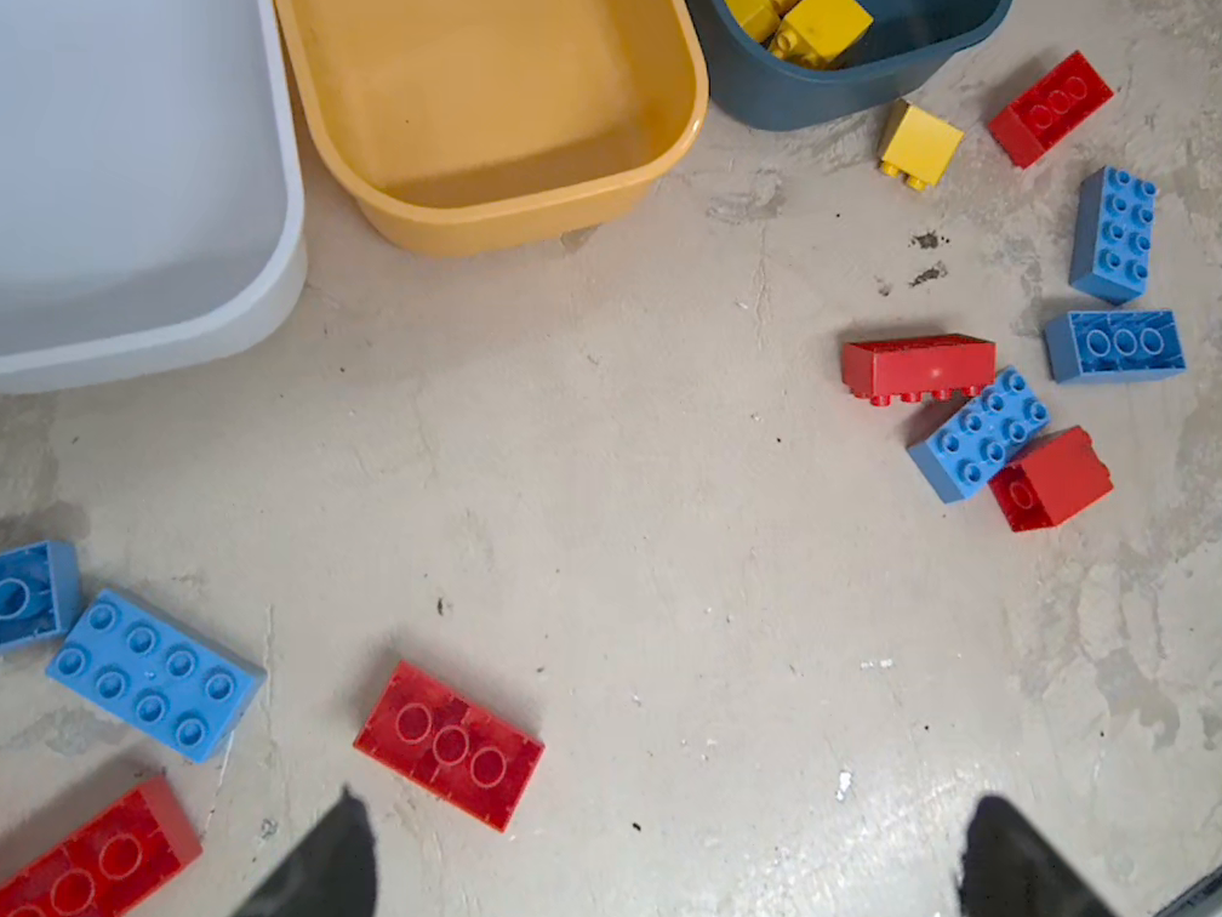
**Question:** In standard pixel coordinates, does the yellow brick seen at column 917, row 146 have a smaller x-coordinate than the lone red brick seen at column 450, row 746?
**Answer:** no

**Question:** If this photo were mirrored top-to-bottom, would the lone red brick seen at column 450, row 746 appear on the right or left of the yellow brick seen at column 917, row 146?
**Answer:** left

